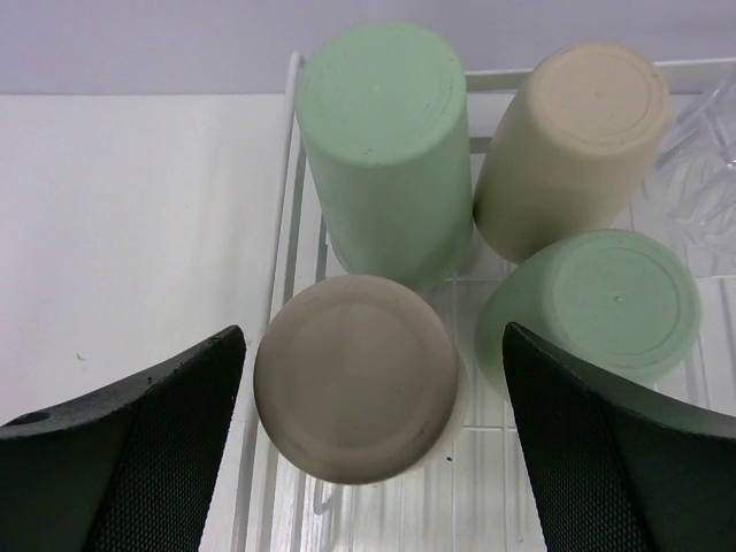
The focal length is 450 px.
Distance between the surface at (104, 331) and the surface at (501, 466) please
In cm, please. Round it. 29
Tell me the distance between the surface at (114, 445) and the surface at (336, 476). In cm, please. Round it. 6
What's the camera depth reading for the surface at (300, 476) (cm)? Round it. 29
